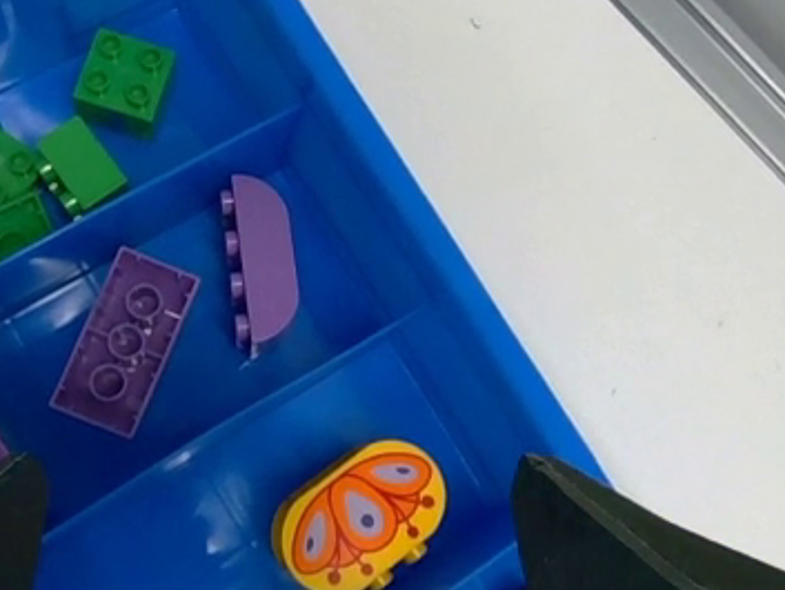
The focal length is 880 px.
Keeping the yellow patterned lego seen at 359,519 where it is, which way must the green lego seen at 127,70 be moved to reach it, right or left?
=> Right
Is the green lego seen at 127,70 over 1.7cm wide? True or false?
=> True
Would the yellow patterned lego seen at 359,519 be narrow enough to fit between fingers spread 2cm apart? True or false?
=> False
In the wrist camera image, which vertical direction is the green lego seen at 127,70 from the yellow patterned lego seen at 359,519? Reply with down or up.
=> Up
